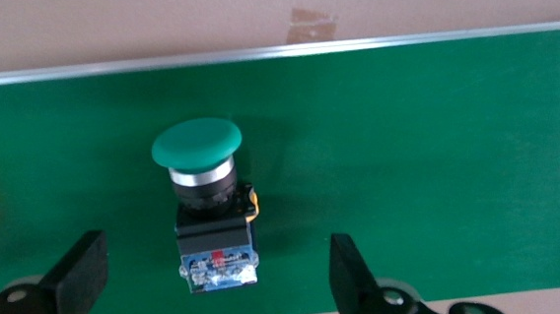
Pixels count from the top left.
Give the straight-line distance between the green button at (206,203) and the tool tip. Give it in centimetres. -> approximately 1.9 cm
